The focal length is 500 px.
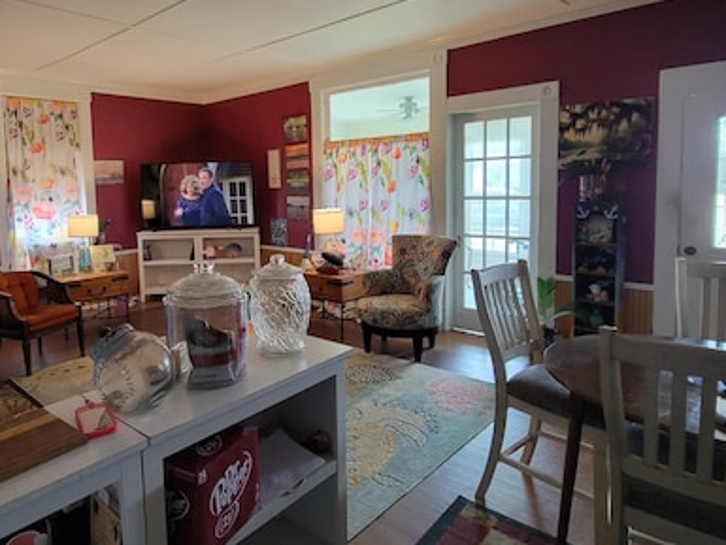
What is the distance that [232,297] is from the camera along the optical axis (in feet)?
4.12

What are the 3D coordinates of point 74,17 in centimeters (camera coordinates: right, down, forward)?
(-185, -163, 282)

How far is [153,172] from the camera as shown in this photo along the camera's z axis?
5.17 m

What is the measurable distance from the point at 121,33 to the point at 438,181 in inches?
108

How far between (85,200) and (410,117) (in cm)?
336

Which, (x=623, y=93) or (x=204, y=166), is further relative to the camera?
(x=204, y=166)

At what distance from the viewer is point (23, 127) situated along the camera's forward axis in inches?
165

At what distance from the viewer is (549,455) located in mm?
2701

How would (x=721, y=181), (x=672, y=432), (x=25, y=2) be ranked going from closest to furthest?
1. (x=672, y=432)
2. (x=25, y=2)
3. (x=721, y=181)

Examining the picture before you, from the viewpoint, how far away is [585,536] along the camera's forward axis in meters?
2.17

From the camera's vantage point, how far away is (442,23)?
12.1 feet

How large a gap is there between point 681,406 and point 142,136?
5.36 metres

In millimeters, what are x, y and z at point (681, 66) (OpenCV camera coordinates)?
(1860, -1259, 3341)

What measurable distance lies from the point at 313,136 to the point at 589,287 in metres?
2.78

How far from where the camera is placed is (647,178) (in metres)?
3.55

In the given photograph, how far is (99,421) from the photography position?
39.0 inches

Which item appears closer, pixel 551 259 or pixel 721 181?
pixel 721 181

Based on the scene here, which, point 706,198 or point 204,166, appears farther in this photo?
point 204,166

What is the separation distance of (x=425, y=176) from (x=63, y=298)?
11.1 feet

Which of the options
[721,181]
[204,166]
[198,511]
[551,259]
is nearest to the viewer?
[198,511]

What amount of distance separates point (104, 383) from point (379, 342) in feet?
11.2

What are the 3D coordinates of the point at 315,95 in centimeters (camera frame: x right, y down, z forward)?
(-50, -179, 490)

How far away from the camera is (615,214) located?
3530 mm
